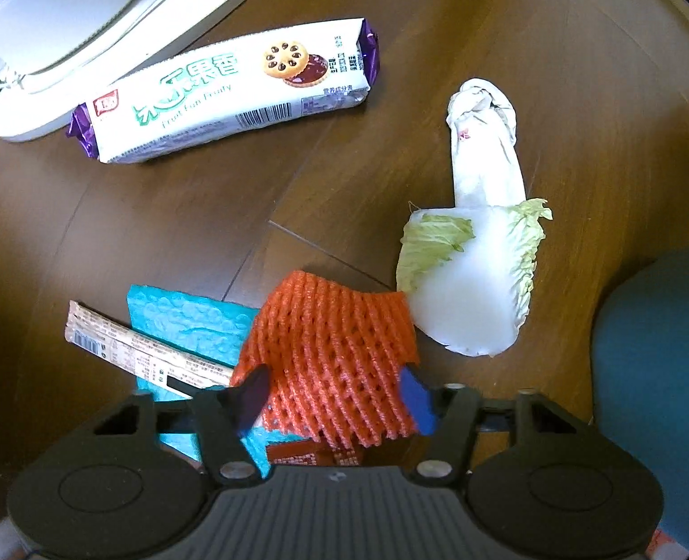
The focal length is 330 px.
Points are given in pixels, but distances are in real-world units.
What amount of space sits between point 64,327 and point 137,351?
72 millimetres

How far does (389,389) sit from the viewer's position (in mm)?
137

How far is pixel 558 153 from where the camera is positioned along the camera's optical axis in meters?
0.21

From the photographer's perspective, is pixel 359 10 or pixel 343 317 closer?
pixel 343 317

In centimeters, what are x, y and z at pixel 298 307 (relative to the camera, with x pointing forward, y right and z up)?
(15.8, -2.2, -1.3)

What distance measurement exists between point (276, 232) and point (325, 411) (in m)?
0.10

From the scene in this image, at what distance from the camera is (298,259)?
0.19 m

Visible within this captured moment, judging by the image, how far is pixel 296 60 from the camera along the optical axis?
150 millimetres

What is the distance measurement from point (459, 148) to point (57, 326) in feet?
0.97

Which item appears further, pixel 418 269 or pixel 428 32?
pixel 428 32

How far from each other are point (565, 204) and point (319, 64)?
19.8 centimetres

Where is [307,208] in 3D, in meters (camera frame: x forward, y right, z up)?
(0.194, -0.022, 0.042)

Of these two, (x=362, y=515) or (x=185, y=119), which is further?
(x=185, y=119)

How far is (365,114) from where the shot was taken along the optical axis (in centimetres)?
20.0

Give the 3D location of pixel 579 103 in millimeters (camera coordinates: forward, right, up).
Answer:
(219, 217, 163)

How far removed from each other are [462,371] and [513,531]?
0.544ft

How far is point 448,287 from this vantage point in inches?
6.82

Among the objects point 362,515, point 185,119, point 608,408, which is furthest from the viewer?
point 608,408

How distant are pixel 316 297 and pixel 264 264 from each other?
0.05 m

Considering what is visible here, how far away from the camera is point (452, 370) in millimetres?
196

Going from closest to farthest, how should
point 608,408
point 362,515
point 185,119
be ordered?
point 362,515 → point 185,119 → point 608,408

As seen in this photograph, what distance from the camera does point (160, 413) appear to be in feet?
0.26

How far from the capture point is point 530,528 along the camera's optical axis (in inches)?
1.50
